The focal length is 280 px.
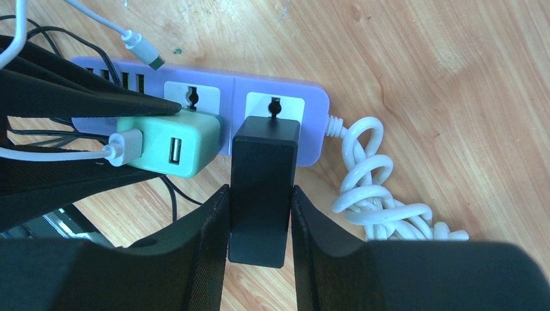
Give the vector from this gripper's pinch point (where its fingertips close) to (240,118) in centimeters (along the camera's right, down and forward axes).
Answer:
(-1.3, -4.1, 1.6)

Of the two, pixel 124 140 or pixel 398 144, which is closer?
pixel 124 140

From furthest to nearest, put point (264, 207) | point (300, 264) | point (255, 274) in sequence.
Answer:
point (255, 274) > point (264, 207) > point (300, 264)

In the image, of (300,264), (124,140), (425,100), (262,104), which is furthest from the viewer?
(425,100)

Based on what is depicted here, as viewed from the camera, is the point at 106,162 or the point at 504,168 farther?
the point at 504,168

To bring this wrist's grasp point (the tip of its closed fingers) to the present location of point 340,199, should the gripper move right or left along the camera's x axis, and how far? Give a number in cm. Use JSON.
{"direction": "right", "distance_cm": 4.9}

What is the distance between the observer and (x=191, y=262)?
0.071 m

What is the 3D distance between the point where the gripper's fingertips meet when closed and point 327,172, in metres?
0.072

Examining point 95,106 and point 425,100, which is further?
point 425,100

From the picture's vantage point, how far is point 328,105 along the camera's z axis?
158 millimetres

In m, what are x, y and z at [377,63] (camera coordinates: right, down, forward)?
(0.067, -0.058, 0.178)

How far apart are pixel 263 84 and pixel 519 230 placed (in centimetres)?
21.7

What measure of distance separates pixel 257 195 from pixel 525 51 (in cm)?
18.5

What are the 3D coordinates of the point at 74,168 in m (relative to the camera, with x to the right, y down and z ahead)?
(-0.084, 0.006, 0.117)

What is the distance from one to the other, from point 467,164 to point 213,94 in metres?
0.179

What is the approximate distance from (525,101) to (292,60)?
0.498 feet

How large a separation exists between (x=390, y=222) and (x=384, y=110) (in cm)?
7.7

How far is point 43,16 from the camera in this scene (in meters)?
0.187

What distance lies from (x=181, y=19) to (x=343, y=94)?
0.116m

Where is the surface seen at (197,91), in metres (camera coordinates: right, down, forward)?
(-0.044, -0.037, 0.162)

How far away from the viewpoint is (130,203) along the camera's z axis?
0.227m

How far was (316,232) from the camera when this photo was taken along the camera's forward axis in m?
0.083

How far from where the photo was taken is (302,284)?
8.5 centimetres

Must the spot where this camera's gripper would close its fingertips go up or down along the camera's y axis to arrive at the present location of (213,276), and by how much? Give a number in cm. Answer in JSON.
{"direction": "down", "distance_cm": 2.3}

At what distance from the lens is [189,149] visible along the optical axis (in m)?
0.126

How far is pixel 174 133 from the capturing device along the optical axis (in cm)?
12.4

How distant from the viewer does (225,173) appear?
21.2 centimetres
